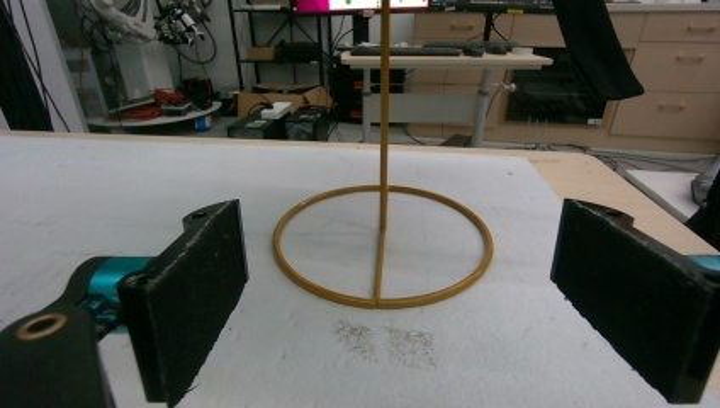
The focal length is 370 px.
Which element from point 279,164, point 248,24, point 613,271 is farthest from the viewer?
point 248,24

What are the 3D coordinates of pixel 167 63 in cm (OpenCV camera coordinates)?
(-150.3, -108.9, 286.0)

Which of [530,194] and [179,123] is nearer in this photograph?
[530,194]

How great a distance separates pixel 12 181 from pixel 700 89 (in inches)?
120.00

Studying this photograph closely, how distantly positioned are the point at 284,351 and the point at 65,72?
8.326 ft

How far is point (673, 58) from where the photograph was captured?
2.137 meters

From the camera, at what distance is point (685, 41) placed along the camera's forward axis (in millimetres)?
2092

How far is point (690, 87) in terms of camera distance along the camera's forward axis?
2180mm

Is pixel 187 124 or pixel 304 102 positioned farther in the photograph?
pixel 187 124

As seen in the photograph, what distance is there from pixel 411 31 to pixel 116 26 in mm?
1908

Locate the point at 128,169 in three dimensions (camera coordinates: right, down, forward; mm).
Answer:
(-248, -37, 393)

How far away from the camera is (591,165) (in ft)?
1.506

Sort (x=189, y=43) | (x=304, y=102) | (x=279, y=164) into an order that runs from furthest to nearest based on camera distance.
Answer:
(x=189, y=43) > (x=304, y=102) > (x=279, y=164)

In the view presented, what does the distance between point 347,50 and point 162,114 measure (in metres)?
1.715

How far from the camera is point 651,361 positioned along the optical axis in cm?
7.0

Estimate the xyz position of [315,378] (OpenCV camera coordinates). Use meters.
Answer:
(-0.020, 0.080, 0.168)

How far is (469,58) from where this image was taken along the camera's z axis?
1.391 meters

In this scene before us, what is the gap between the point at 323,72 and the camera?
290.7cm

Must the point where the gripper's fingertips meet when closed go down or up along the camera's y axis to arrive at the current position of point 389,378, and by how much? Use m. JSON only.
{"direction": "down", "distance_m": 0.073}

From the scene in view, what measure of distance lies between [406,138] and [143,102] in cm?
187.6

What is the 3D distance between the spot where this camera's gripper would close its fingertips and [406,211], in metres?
0.199

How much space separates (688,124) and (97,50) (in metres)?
3.855

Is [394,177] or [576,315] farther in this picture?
[394,177]

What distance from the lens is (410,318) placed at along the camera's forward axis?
0.200 metres

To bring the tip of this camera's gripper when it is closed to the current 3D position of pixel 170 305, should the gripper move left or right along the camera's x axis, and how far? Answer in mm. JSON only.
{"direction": "left", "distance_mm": 43}

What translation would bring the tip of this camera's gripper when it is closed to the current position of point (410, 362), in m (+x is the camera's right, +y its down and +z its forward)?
(0.015, 0.069, 0.063)

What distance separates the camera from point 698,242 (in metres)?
0.298
